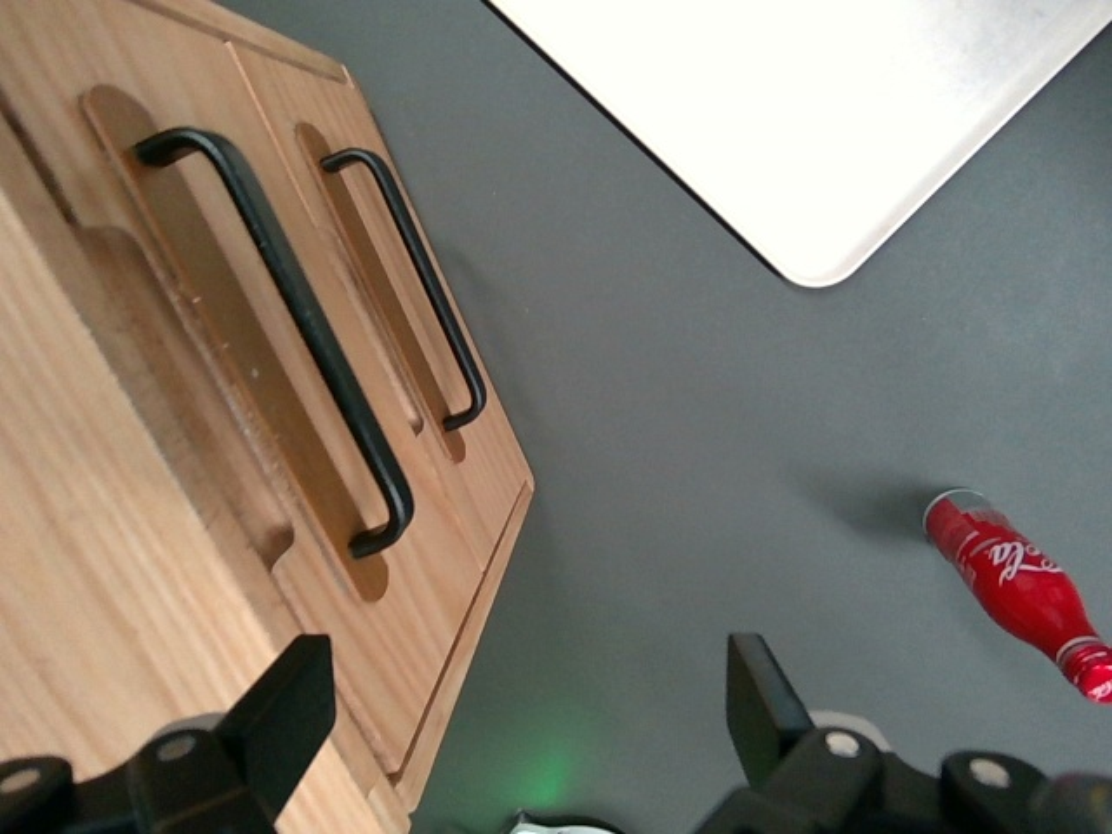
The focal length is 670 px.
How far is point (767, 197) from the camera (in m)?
0.467
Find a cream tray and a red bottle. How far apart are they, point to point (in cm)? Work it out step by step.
Cream tray: at (815, 105), depth ≈ 44.5 cm
Red bottle: at (1017, 593), depth ≈ 41.0 cm
Difference across the image ≈ 33.7 cm
Depth difference = 44.5 - 41.0 = 3.5 cm
Distance = sqrt(difference across the image^2 + depth difference^2) = sqrt(33.7^2 + 3.5^2) = 33.9 cm
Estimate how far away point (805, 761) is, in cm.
9.2
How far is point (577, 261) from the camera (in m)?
0.498
